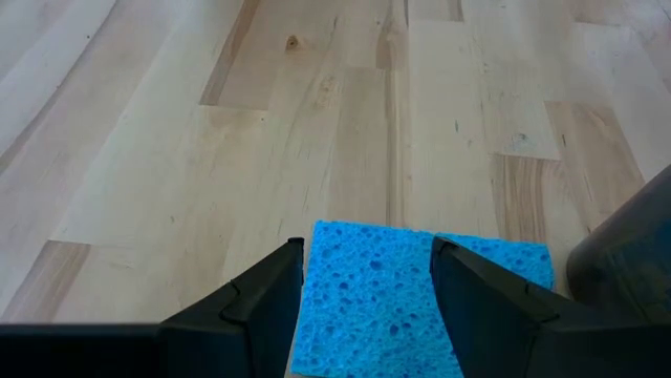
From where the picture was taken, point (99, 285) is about 0.149 meters away.
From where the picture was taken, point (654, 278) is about 0.112 meters away.
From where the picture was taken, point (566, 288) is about 0.154 meters away.
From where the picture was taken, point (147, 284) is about 0.150 meters away.
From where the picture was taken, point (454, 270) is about 0.088 meters away.
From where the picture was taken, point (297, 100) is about 0.211 meters away.
